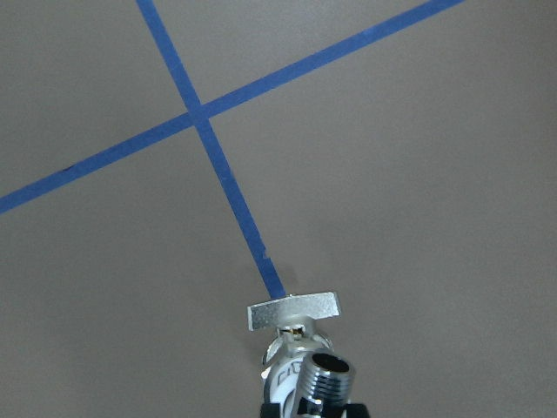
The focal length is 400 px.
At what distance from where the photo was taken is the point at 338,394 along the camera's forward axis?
0.133 metres

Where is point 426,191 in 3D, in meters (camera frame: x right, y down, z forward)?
(0.094, -0.011, 0.257)

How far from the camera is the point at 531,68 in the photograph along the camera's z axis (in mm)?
259

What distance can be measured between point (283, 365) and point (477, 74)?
0.217 metres

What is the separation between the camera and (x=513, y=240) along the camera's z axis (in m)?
0.253

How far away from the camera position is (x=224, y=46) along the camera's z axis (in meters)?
0.268

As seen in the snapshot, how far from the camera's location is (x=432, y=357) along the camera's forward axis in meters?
0.251

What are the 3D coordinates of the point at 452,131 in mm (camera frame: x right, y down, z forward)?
(112, -49, 259)

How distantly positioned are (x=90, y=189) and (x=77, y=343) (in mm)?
100

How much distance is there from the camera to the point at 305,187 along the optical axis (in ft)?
0.854

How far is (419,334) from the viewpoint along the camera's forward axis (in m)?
0.252

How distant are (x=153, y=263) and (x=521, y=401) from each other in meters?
0.247

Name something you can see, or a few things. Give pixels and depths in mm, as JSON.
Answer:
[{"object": "pipe", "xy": [329, 372], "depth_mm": 131}]

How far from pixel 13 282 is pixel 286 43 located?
24.0cm

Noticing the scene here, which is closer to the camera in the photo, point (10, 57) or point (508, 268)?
point (508, 268)

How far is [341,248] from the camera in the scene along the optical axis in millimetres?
257
